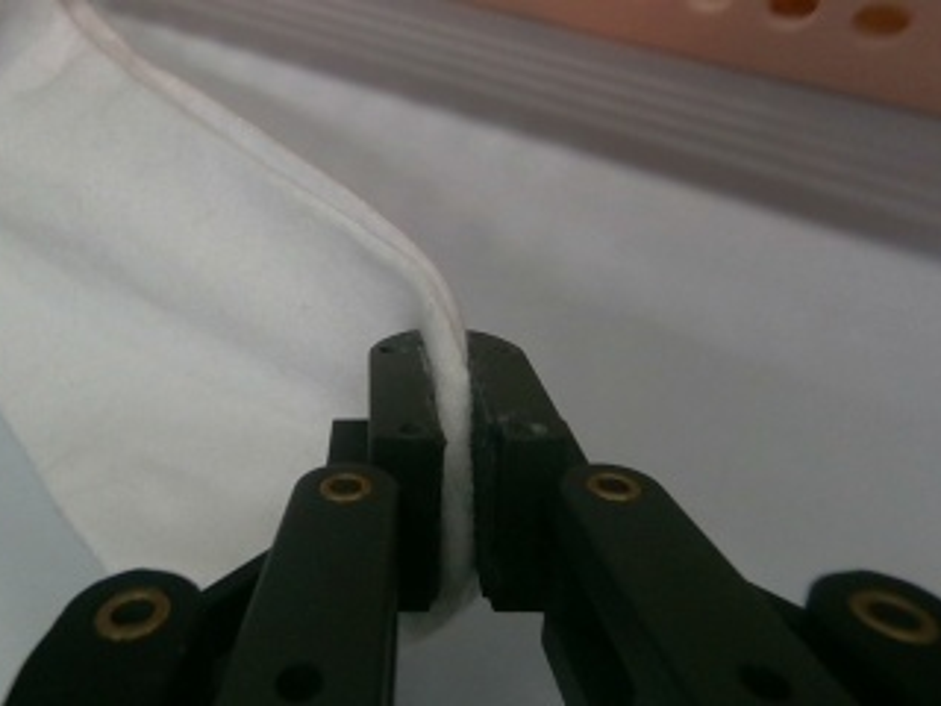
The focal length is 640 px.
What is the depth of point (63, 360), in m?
0.148
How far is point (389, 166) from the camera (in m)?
0.158
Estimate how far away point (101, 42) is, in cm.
17.1
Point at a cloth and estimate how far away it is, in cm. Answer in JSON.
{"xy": [160, 286], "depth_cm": 14.0}
